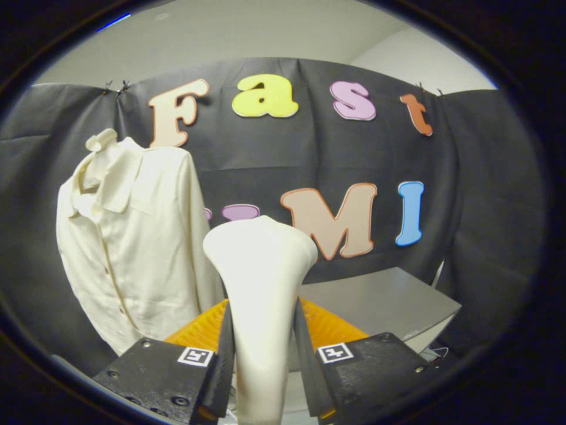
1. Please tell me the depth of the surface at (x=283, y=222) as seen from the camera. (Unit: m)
0.598 meters.
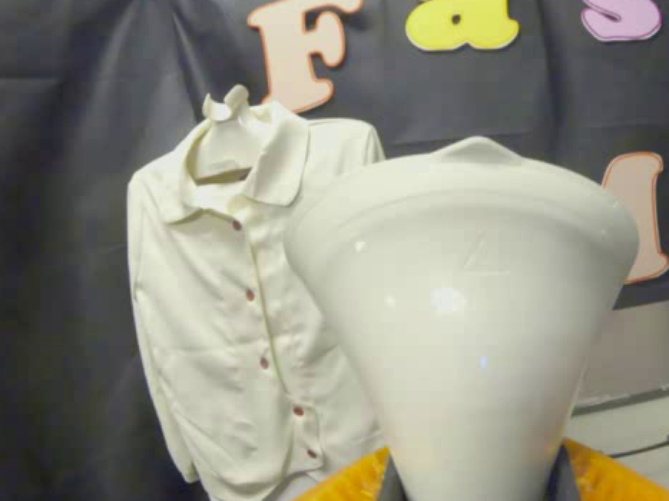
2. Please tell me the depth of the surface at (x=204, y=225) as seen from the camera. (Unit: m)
0.612 meters.
